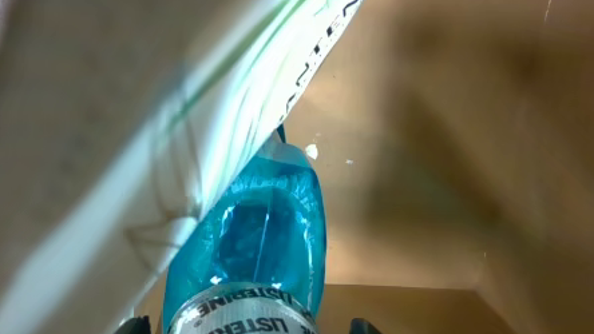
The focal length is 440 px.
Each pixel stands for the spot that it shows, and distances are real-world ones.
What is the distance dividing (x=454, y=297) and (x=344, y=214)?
81 mm

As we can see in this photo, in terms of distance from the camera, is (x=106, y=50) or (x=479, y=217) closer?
(x=106, y=50)

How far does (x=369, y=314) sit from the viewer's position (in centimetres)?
23.5

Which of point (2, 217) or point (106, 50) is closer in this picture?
point (106, 50)

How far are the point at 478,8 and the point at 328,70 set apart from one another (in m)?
0.08

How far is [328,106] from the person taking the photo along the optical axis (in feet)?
0.74

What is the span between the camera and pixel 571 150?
204 millimetres

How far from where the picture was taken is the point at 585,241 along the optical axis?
191 millimetres

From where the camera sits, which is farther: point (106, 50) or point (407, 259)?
point (407, 259)

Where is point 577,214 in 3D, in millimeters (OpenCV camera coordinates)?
(120, 21, 198)

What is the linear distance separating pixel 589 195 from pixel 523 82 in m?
0.07

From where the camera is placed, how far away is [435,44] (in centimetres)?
22.4

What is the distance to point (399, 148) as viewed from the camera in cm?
23.7

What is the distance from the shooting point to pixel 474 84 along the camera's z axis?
231mm

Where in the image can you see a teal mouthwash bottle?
(254,241)

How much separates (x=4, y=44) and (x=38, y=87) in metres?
0.03

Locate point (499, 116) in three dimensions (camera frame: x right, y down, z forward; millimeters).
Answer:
(104, -26, 237)

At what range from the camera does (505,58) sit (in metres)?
0.23
